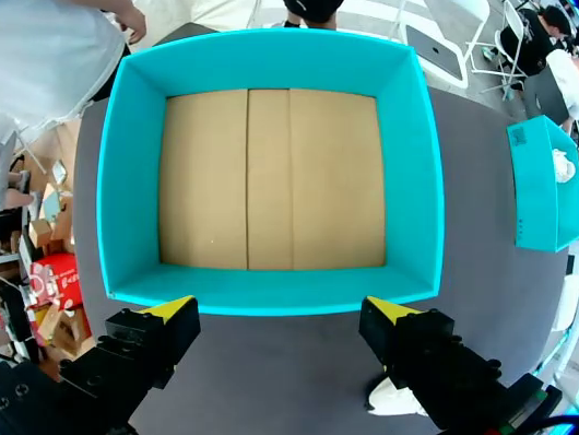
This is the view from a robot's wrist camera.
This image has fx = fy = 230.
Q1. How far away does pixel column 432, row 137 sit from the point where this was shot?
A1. 20.5 centimeters.

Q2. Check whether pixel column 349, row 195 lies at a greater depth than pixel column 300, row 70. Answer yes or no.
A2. Yes.

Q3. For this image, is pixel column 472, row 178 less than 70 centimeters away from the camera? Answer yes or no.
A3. Yes.

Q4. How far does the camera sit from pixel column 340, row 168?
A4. 33.5 centimeters.

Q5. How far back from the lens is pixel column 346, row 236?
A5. 33.7 centimeters.

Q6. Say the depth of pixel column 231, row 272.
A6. 31.1 centimeters.

